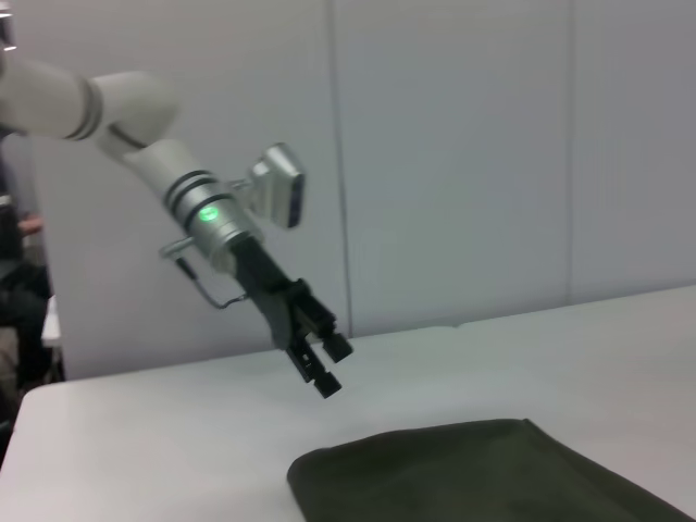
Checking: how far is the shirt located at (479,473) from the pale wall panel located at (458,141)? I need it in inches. 21.5 inches
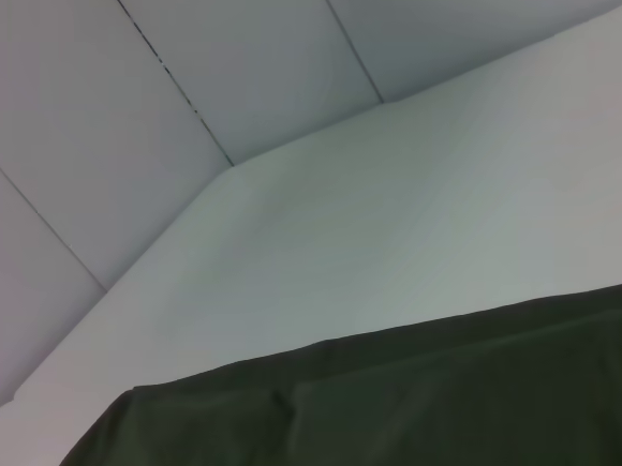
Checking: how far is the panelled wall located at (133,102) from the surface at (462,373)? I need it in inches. 35.5 inches
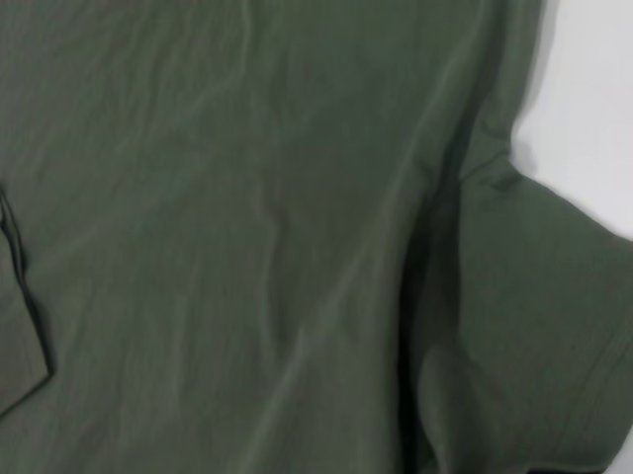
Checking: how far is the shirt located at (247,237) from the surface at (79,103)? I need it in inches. 8.2 inches
